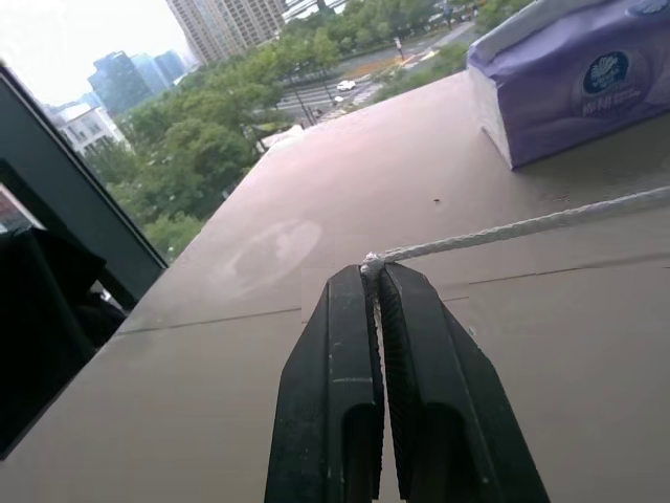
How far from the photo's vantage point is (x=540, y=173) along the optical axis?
321 millimetres

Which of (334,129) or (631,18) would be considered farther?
(334,129)

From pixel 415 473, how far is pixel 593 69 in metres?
0.321

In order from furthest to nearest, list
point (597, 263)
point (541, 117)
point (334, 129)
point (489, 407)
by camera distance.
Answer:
point (334, 129)
point (541, 117)
point (597, 263)
point (489, 407)

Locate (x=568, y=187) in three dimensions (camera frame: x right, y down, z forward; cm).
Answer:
(16.5, -4.7, 29.1)

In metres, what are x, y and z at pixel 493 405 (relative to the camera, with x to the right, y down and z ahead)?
(0.024, 0.023, 0.062)

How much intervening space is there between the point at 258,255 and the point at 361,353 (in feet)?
1.269

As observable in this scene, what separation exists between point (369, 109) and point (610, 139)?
0.457 metres

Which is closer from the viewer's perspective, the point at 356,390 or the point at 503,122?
the point at 356,390

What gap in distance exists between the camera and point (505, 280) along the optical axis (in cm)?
24.2

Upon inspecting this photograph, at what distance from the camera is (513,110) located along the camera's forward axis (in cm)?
30.6

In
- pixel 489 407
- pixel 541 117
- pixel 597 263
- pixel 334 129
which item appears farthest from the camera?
pixel 334 129

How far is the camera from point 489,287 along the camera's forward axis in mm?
243

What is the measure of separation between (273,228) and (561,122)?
305 millimetres

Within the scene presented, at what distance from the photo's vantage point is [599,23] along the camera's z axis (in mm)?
275

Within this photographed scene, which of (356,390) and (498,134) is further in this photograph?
(498,134)

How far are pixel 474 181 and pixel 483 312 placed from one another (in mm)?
160

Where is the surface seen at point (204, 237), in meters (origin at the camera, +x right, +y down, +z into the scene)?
(-0.181, -0.023, 0.573)

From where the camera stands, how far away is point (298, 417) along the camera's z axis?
6.1 cm

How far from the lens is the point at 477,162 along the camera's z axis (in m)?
0.376

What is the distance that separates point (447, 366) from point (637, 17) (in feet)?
1.042

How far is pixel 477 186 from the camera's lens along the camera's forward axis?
0.345 m

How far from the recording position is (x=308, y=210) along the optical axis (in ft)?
1.565
